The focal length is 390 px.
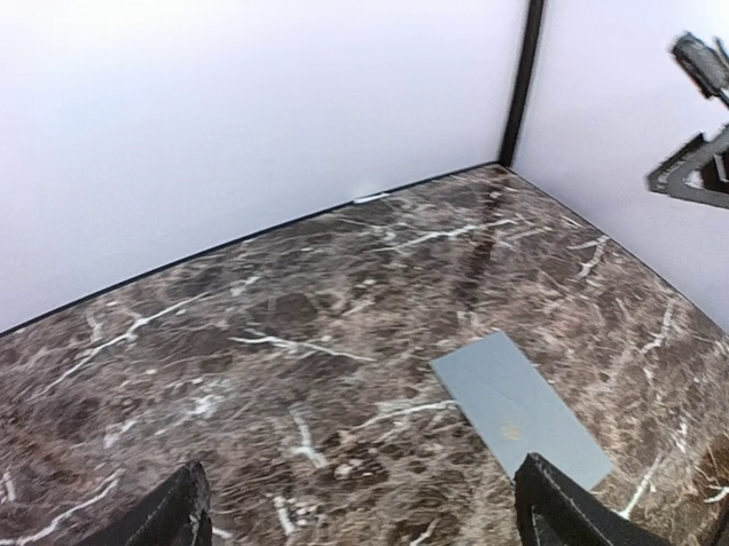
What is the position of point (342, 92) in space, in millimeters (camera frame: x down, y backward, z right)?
(-275, -556, -33)

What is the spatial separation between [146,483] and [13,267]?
0.37 metres

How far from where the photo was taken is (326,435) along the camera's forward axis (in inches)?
14.29

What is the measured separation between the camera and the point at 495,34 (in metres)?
0.64

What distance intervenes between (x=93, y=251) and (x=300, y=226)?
0.32m

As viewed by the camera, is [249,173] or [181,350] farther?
[249,173]

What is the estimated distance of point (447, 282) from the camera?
53.0cm

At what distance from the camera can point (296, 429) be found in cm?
36.5

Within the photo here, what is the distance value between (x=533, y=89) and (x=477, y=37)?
206 millimetres

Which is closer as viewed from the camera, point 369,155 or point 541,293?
point 541,293

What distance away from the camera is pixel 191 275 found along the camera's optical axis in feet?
1.71

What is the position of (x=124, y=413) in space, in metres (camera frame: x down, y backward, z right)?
(0.155, -0.356, -0.262)

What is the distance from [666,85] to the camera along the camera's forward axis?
19.18 inches

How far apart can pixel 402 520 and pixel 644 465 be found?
0.913 feet

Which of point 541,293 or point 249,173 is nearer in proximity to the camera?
point 541,293

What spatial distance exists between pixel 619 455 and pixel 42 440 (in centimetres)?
64.5

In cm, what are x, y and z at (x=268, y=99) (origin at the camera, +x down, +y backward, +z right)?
(-24.2, -49.9, -13.2)

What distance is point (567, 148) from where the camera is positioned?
727 millimetres

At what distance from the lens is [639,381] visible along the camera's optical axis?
40.6 cm

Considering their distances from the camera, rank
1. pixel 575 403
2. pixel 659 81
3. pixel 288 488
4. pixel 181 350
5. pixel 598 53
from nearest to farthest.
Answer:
1. pixel 288 488
2. pixel 575 403
3. pixel 181 350
4. pixel 659 81
5. pixel 598 53

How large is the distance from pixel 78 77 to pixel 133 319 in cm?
31.7

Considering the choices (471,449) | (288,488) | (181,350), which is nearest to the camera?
(288,488)

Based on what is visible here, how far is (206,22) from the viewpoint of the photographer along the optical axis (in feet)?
1.27
